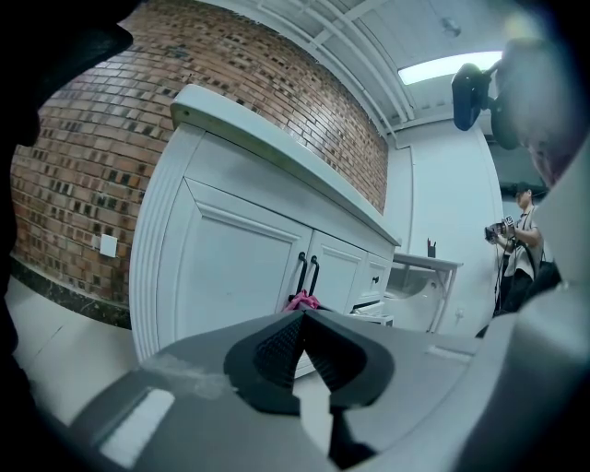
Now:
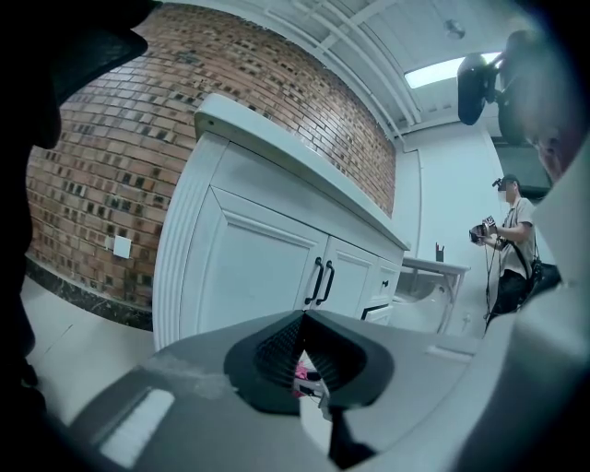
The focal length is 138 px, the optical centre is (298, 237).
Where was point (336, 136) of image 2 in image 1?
[327, 131]
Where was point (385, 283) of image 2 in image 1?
[376, 279]
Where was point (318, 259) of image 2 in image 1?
[302, 254]
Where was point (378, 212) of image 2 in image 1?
[369, 208]
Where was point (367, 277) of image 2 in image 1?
[356, 273]
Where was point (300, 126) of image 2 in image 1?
[289, 120]
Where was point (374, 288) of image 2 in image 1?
[364, 284]
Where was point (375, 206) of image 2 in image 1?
[366, 202]
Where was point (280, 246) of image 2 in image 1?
[260, 240]
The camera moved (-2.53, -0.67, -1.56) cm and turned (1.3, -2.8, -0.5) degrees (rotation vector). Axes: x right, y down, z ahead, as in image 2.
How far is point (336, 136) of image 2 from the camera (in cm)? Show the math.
Match in image 1: (327, 131)
Lens distortion: too large to triangulate
Depth ≈ 99.8 cm
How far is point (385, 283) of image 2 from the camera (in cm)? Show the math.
Match in image 1: (376, 279)
Lens distortion: too large to triangulate
Depth ≈ 58.1 cm
